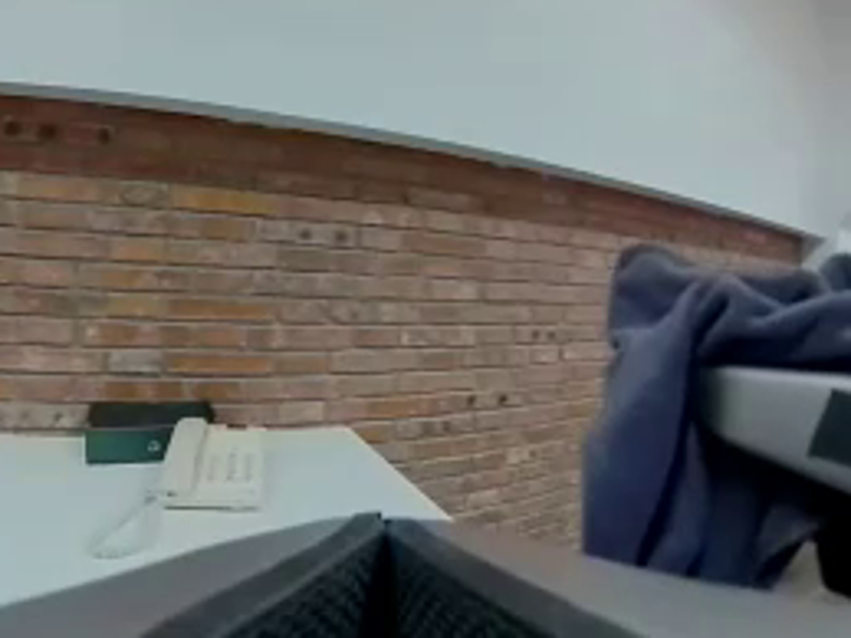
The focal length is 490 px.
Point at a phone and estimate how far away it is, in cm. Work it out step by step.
Location: (211, 462)
Edge pixels: (162, 460), (264, 471)
Apparent size = sqrt((264 - 162)^2 + (471 - 460)^2) = 103 px
True size ≈ 16.3 cm
Distance = focal length * true size / apparent size = 490 * 16.3 / 103 = 77.5 cm
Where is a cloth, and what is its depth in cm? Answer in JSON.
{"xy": [671, 498], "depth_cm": 13.2}
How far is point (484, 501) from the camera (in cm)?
134.0
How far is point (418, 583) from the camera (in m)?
0.092
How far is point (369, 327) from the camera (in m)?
1.191
